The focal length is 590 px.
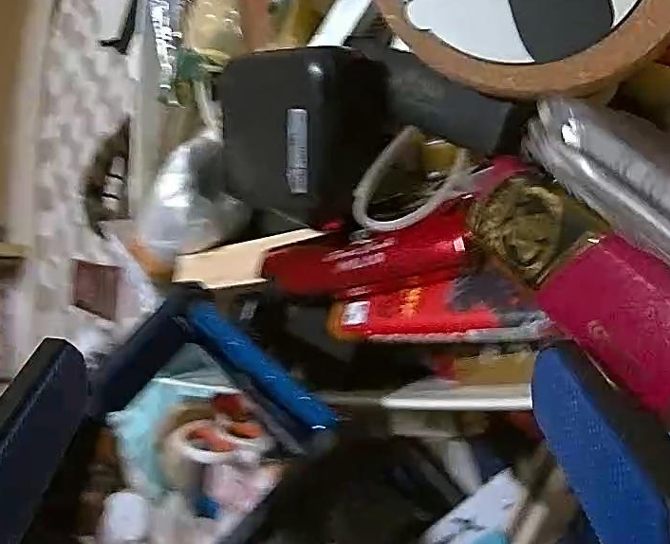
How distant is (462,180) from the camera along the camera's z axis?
162 millimetres

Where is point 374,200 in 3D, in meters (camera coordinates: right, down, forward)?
(0.012, -0.022, 0.179)

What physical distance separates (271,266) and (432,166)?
0.064 meters

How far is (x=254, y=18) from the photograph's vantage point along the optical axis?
24.5 centimetres

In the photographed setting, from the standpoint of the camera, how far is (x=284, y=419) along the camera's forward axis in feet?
0.494

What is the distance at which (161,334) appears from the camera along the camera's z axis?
0.189 meters

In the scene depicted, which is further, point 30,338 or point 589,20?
point 30,338

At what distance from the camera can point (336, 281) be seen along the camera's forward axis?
0.182 m

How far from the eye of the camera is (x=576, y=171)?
4.65 inches

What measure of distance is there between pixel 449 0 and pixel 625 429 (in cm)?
11.0

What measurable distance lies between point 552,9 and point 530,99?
2.3 centimetres

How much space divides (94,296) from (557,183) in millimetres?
557

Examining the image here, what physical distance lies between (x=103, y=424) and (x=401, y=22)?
159 millimetres

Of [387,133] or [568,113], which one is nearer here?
[568,113]

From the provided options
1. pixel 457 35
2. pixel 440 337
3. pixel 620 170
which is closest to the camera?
pixel 620 170

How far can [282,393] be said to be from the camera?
5.96 inches

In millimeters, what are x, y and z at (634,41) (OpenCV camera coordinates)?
(70, -50, 114)

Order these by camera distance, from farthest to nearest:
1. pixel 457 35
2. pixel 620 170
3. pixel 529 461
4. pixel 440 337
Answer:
pixel 529 461
pixel 440 337
pixel 457 35
pixel 620 170

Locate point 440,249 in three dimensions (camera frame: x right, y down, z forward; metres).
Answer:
(0.028, -0.006, 0.156)

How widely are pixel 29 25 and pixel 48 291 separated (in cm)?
57.2

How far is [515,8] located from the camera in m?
0.128

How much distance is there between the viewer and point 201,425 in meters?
0.442

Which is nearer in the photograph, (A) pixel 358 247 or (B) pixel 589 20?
(B) pixel 589 20
